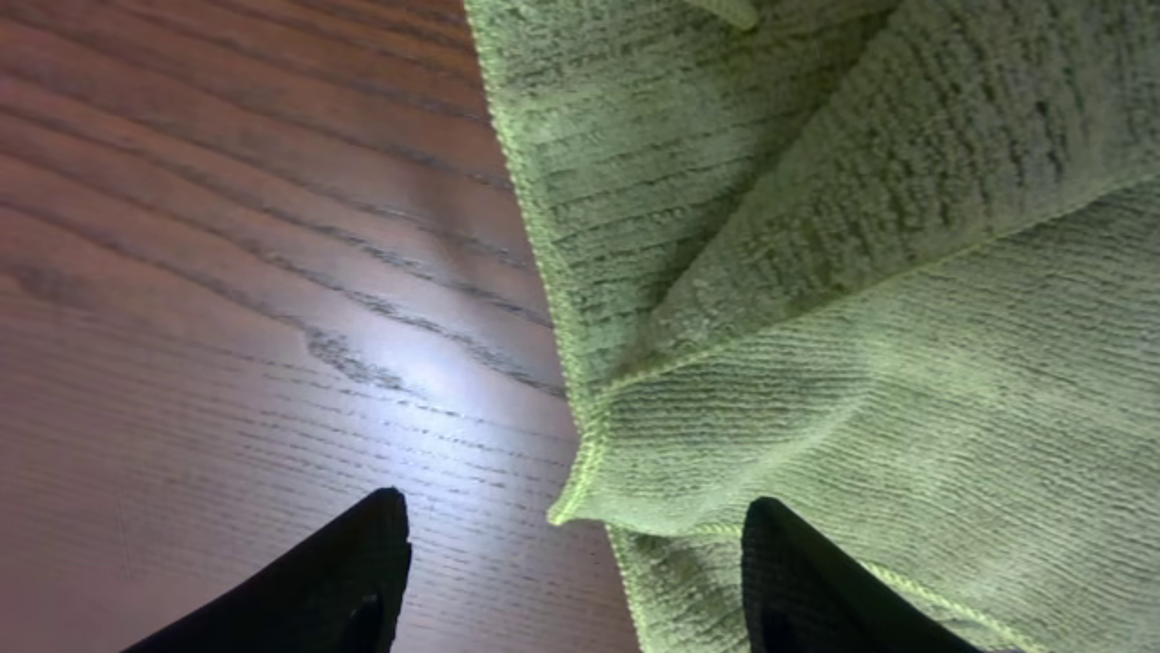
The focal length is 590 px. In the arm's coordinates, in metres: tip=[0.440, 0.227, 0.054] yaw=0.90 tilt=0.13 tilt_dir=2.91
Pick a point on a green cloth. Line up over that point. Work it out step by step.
Green cloth: pixel (852, 272)
Spot straight below the gripper: (588, 397)
Offset right in the image: about 0.049 m
Offset up in the image: about 0.039 m
Image right, in the arm's axes = (cos(yaw), sin(yaw)) = (cos(0.90), sin(0.90)) = (0.622, 0.783)
Image up, in the arm's axes = (-sin(yaw), cos(yaw)) = (-0.783, 0.622)
Move = offset right * image right + offset up * image up = 0.049 * (0.622, 0.783) + 0.039 * (-0.783, 0.622) = (0.000, 0.063) m
Goal = tip + move = (0.440, 0.227) + (0.000, 0.063) = (0.440, 0.290) m
Distance to move = sqrt(0.000^2 + 0.063^2) = 0.063 m
Lined up before the move (within 0.02 m)? 0.063 >= 0.02, so no
